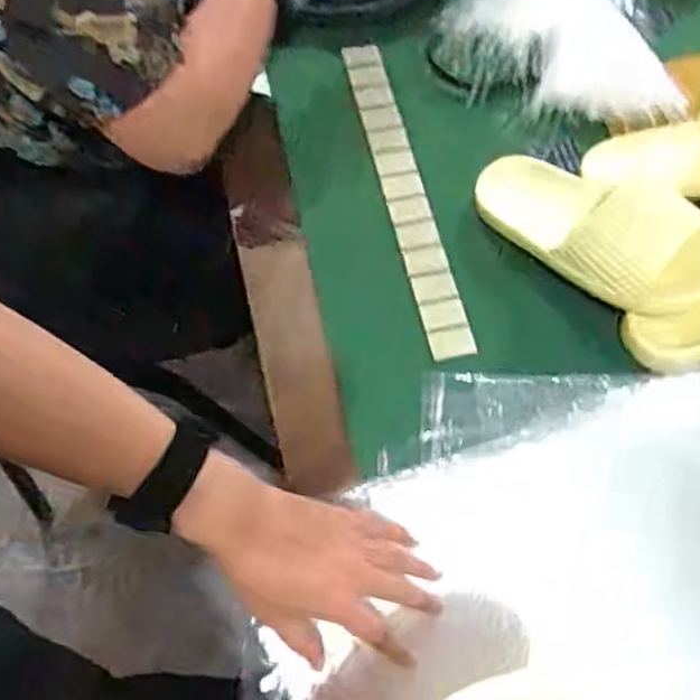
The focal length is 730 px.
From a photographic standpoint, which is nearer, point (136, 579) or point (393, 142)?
point (393, 142)

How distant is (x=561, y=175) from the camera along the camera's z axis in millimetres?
670

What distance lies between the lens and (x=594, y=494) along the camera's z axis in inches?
19.59

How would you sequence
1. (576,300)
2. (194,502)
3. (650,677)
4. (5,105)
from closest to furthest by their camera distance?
(194,502), (650,677), (576,300), (5,105)

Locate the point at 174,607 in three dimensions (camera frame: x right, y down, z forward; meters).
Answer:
(-0.294, 0.439, 1.227)

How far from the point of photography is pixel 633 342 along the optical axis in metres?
0.581

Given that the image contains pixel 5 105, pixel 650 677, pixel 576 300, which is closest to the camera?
pixel 650 677

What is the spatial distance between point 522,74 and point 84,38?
1.276 ft

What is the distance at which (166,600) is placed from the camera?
122.8cm

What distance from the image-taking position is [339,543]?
446 mm

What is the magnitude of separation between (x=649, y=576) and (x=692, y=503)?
0.061 m

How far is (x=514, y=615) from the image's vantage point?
48.1 cm

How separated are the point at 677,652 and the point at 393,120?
570 millimetres

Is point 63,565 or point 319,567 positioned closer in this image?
point 319,567

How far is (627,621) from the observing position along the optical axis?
0.471 m

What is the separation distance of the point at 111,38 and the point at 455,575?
46.8cm

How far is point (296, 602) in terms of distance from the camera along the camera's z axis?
42.6cm

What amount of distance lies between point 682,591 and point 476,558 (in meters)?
0.148

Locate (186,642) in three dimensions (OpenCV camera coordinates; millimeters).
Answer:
(-273, 495, 1213)

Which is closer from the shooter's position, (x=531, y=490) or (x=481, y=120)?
(x=531, y=490)

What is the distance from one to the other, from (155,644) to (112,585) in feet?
0.396

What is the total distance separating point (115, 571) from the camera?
122.8 centimetres

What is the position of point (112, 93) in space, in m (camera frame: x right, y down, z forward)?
(-0.177, -0.190, 0.627)
